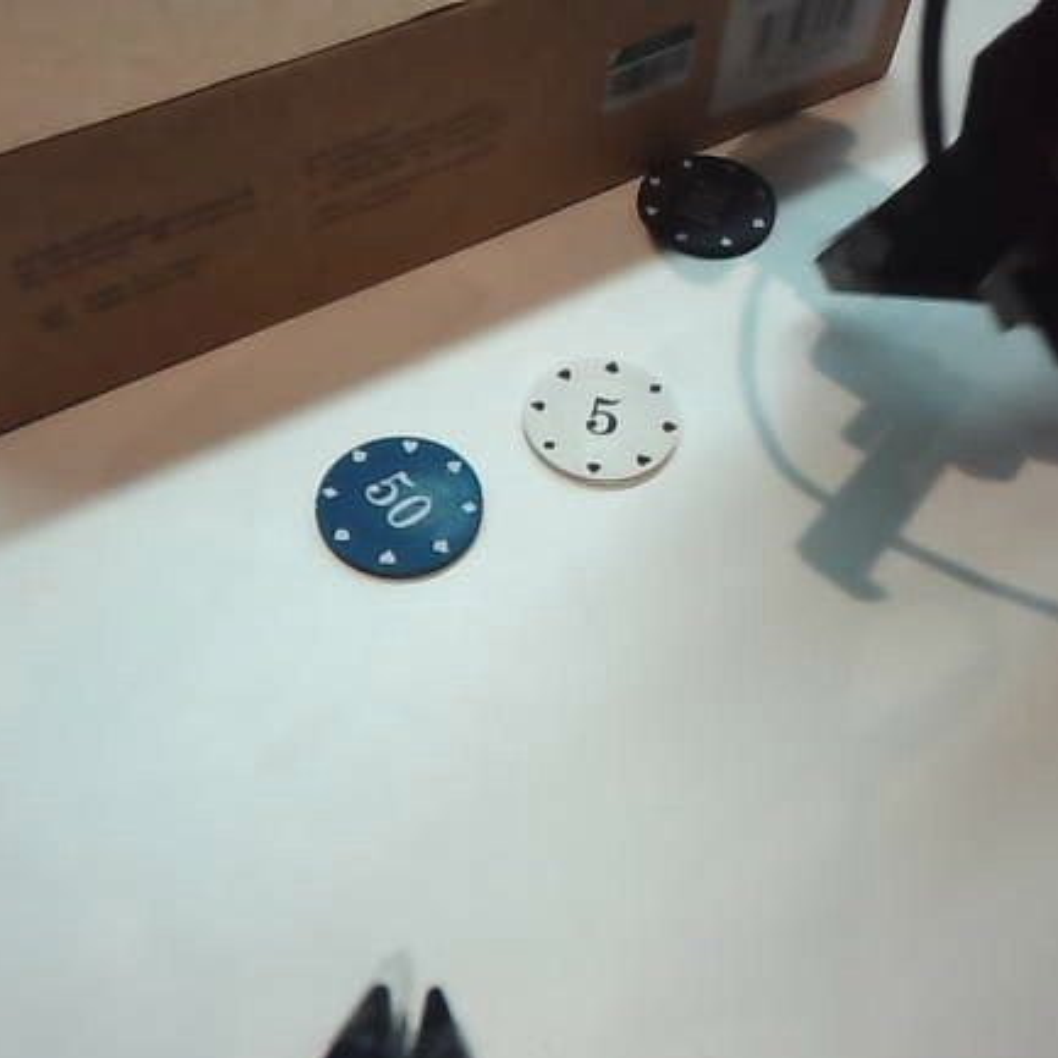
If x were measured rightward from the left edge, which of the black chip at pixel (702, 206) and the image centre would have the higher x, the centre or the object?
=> the object
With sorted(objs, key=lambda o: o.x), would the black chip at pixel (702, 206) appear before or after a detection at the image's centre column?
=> after
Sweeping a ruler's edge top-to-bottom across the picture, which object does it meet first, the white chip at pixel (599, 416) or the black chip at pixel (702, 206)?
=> the black chip
